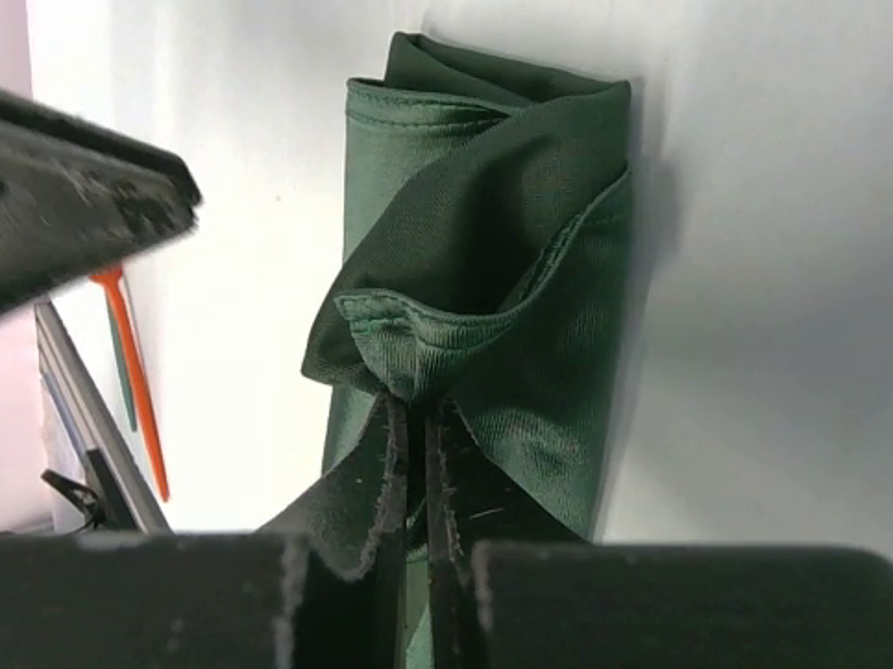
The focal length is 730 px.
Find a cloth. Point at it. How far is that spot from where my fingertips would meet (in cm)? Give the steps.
Where the fingertips would meet: pixel (419, 386), depth ≈ 14.9 cm
Cloth: pixel (477, 291), depth ≈ 14.1 cm
Ahead = object depth - fingertip depth = 14.1 - 14.9 = -0.8 cm
Right of the fingertips ≈ 1.1 cm
Down from the fingertips ≈ -1.9 cm
Total distance = √(ahead² + right² + down²) = √((-0.8)² + 1.1² + (-1.9)²) = 2.3 cm
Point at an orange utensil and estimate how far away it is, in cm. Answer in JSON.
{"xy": [135, 379], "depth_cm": 42.7}
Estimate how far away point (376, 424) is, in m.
0.12
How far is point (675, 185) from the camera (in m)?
0.14
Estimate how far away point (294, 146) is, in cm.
25.0
